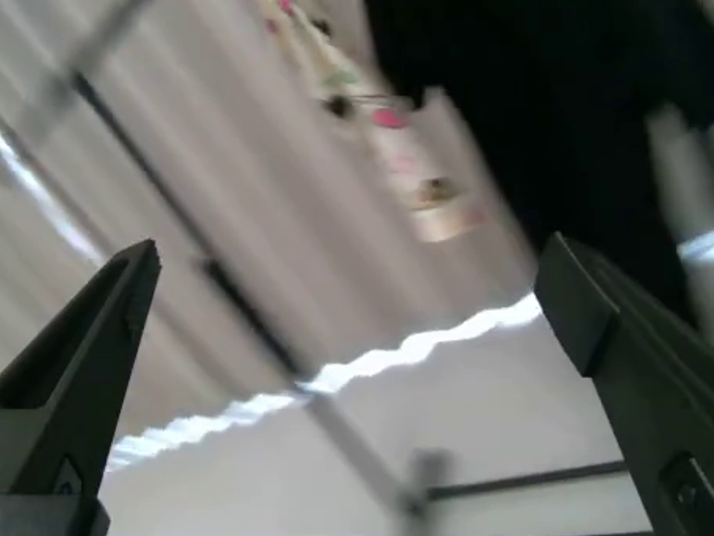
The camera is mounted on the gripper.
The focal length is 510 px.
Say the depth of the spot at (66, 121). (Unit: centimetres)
146.1 cm.
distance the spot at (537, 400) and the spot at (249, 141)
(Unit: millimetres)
970 mm.
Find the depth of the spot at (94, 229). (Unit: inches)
65.2 in.
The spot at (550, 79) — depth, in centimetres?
52.8 cm.
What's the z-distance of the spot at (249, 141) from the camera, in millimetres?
1382 mm.
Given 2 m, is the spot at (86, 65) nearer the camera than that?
Yes.
